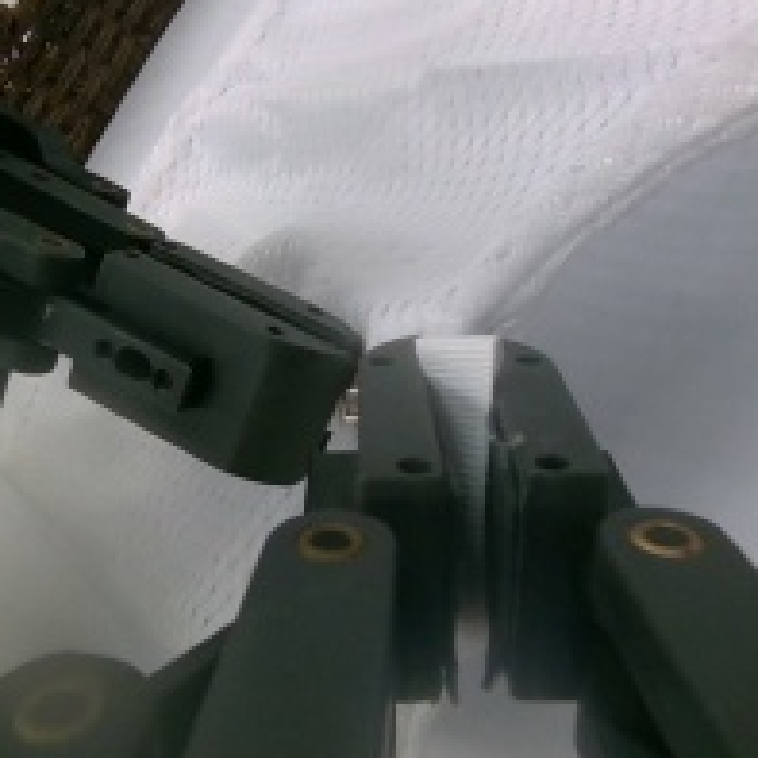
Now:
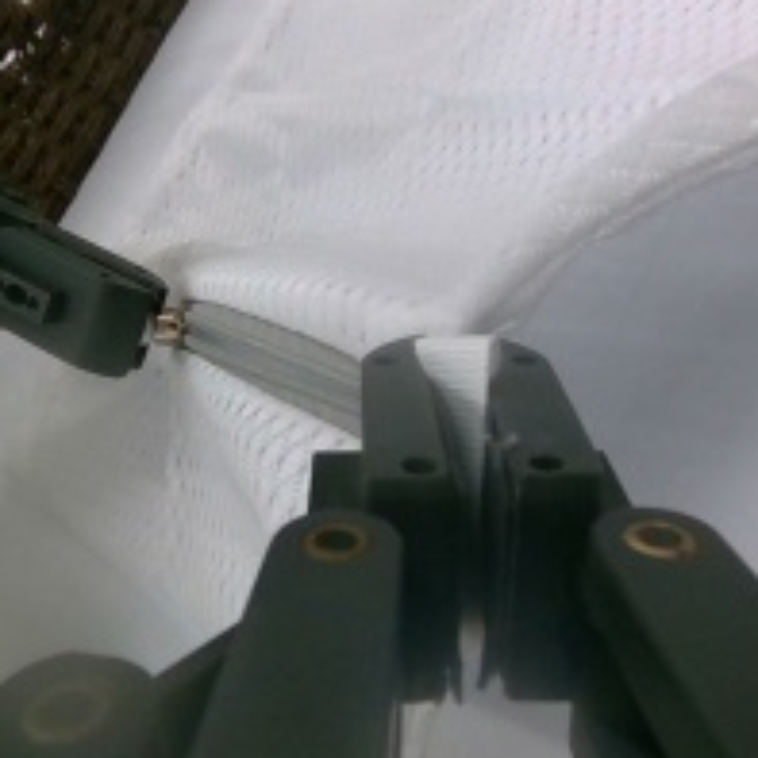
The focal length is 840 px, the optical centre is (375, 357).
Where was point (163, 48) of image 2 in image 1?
[153, 55]
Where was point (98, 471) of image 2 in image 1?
[87, 500]
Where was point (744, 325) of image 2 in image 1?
out of view
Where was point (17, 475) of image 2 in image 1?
out of view
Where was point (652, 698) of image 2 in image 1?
on the gripper
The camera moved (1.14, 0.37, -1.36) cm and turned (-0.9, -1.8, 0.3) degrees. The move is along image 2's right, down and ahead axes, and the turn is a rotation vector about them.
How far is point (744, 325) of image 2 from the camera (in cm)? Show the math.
Same point in image 1: out of view, so can't triangulate
Depth by eye ≈ 16.7 cm
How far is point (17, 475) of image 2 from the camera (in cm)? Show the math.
Same point in image 1: out of view, so can't triangulate
Depth by eye ≈ 33.1 cm
